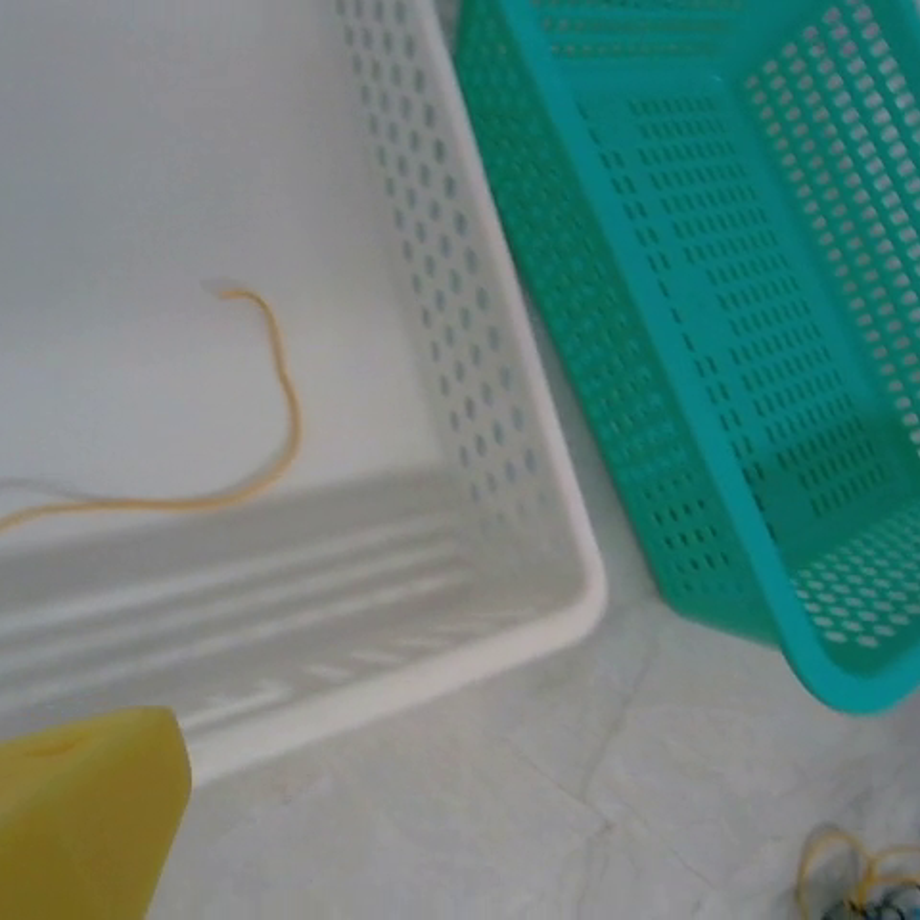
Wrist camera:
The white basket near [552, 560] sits 158 mm from the gripper's fingertips.
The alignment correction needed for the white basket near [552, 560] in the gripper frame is 2 mm to the left and 67 mm down.
